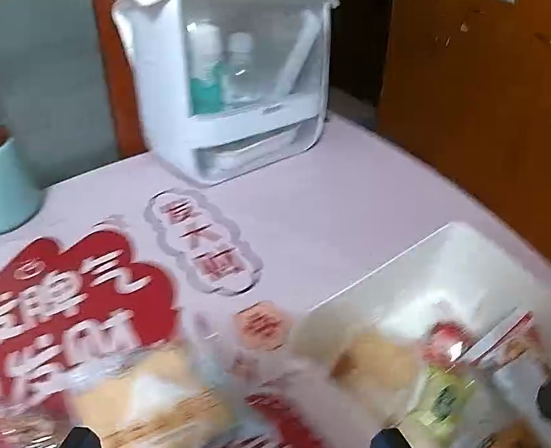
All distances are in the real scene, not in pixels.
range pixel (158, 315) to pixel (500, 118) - 184 centimetres
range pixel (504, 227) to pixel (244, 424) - 49 centimetres
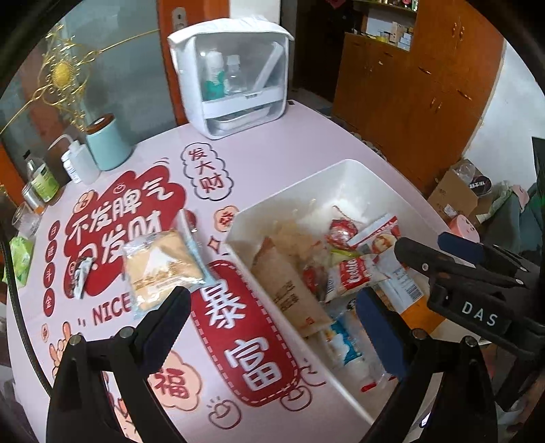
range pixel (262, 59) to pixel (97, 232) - 54 centimetres
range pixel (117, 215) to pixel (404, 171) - 200 centimetres
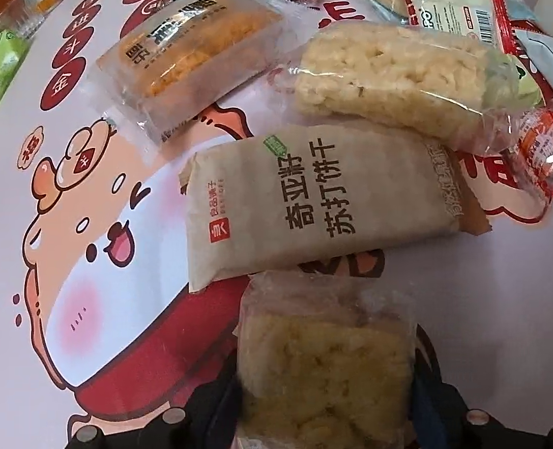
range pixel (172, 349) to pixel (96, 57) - 25 centimetres
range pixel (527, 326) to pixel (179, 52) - 21 centimetres
